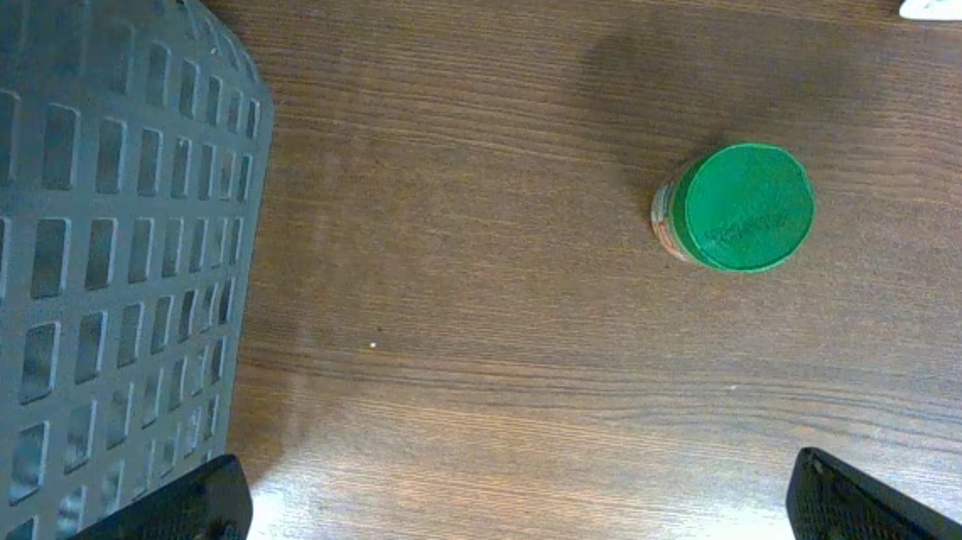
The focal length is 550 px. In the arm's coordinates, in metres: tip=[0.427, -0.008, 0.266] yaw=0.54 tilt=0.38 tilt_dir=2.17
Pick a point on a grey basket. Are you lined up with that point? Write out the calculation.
Grey basket: at (129, 108)
Spot straight below the gripper: (532, 308)
Offset right in the image ≈ -0.155 m
Offset up in the image ≈ 0.093 m
Image right, in the arm's axes = (cos(yaw), sin(yaw)) = (cos(0.54), sin(0.54)) = (0.858, 0.514)
Image up, in the arm's axes = (-sin(yaw), cos(yaw)) = (-0.514, 0.858)
Move = offset right × image right + offset up × image up = -0.155 × (0.858, 0.514) + 0.093 × (-0.514, 0.858) = (-0.181, 0.000) m
Goal = tip + move = (0.427, -0.008) + (-0.181, 0.000) = (0.246, -0.008) m
Distance to move = √((-0.181)² + 0.000²) = 0.181 m
Lined up (within 0.02 m)? 0.181 ≥ 0.02, so no
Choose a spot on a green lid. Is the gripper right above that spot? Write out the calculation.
Green lid: at (745, 198)
Spot straight below the gripper: (532, 308)
Offset right in the image ≈ 0.107 m
Offset up in the image ≈ 0.066 m
Image right, in the arm's axes = (cos(yaw), sin(yaw)) = (cos(0.54), sin(0.54)) = (0.858, 0.514)
Image up, in the arm's axes = (-sin(yaw), cos(yaw)) = (-0.514, 0.858)
Move = offset right × image right + offset up × image up = 0.107 × (0.858, 0.514) + 0.066 × (-0.514, 0.858) = (0.058, 0.112) m
Goal = tip + move = (0.427, -0.008) + (0.058, 0.112) = (0.485, 0.104) m
Distance to move = √(0.058² + 0.112²) = 0.126 m
Lined up (within 0.02 m)? 0.126 ≥ 0.02, so no
